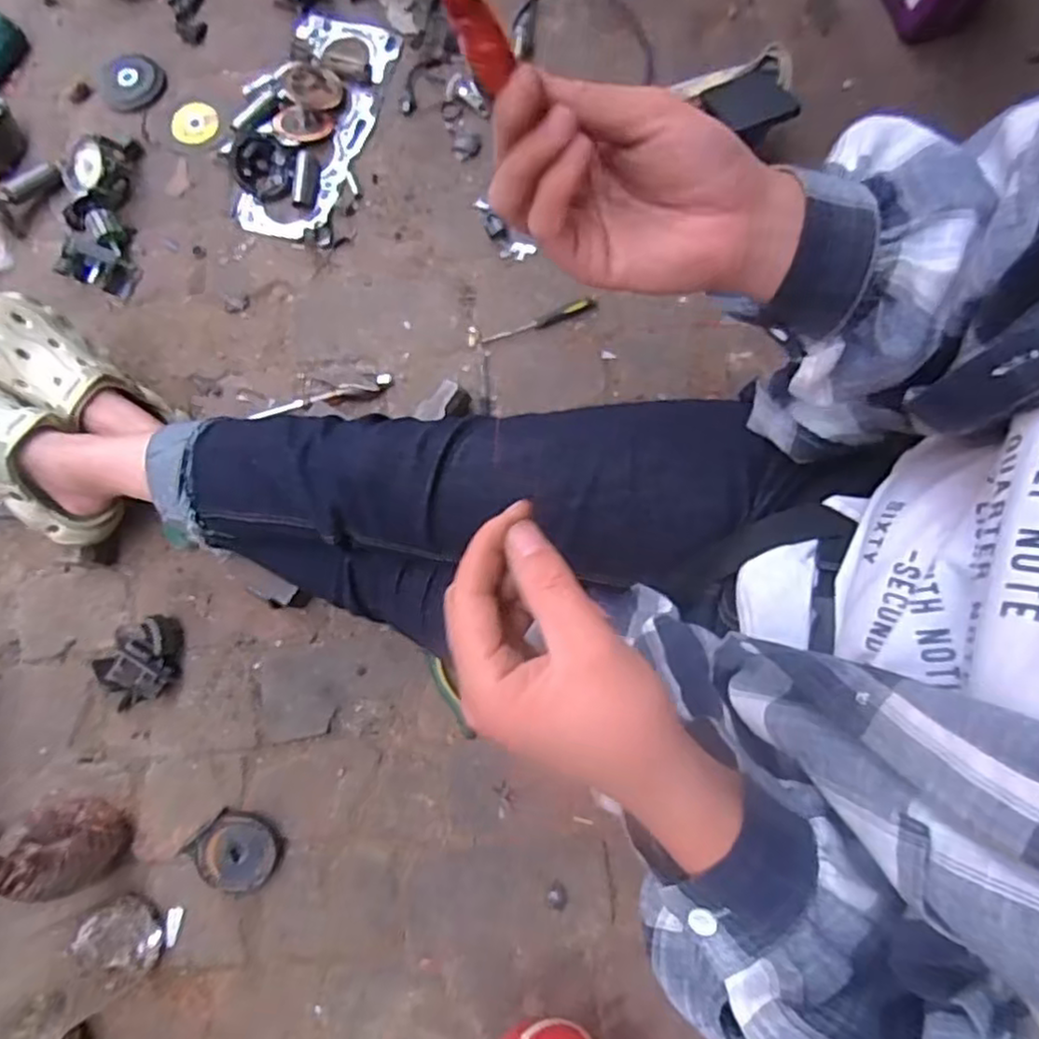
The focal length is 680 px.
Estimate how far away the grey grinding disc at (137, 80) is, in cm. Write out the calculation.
Opposite edges: (99, 84), (167, 84)
Real size ~ 9.0 cm
Size in the image = 167 - 99 = 68 px
Depth = focal length * real size / size in the image = 680 * 9.0 / 68 = 90.0 cm
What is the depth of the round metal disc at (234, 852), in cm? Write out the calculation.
Opposite edges: (204, 882), (273, 820)
Real size ~ 10.4 cm
Size in the image = sqrt((273 - 204)**2 + (882 - 820)**2) = 93 px
Depth = focal length * real size / size in the image = 680 * 10.4 / 93 = 76.0 cm
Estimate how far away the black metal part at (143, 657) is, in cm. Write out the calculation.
Opposite edges: (94, 674), (184, 635)
Real size ~ 11.5 cm
Size in the image = sqrt((184 - 94)**2 + (674 - 635)**2) = 98 px
Depth = focal length * real size / size in the image = 680 * 11.5 / 98 = 79.8 cm
